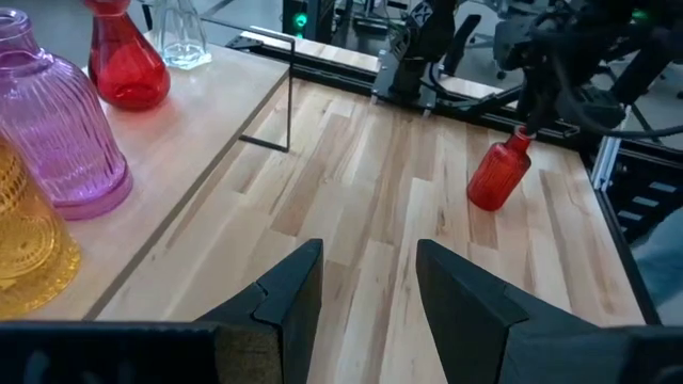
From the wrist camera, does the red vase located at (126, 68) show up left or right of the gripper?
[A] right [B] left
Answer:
[B]
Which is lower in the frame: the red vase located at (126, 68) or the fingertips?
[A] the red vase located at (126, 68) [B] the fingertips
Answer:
[B]
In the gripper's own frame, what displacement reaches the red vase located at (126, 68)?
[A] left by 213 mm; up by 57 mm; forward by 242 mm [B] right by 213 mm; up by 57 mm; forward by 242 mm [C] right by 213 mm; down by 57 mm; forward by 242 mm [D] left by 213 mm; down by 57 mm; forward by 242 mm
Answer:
[A]
